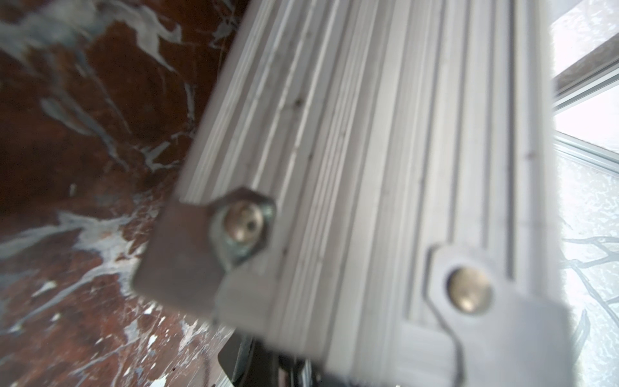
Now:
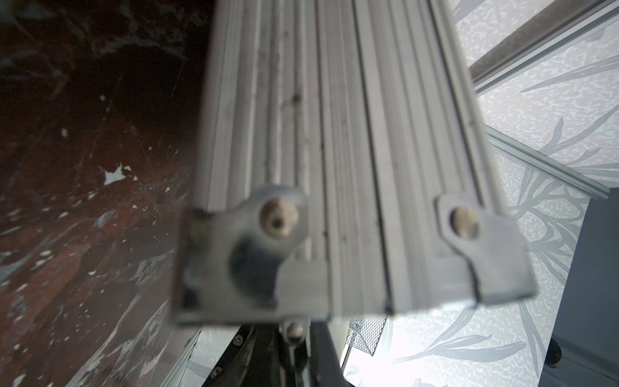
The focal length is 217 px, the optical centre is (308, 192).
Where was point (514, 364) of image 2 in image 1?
out of view
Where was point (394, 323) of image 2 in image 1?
hidden
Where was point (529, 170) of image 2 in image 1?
out of view
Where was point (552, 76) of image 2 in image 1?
out of view
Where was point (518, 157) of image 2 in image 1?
out of view
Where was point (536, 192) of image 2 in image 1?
out of view
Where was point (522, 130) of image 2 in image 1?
out of view
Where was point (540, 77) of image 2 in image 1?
out of view
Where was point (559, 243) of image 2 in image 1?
out of view
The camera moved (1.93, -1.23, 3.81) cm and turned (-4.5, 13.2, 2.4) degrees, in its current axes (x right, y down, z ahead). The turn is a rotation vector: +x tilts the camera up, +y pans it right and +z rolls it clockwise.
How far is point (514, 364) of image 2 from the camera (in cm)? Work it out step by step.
In image 1: out of view, so can't triangulate
Estimated depth ≈ 62.0 cm
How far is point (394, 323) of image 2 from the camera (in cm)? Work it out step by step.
In image 1: hidden, so can't triangulate
Estimated depth ≈ 59.5 cm
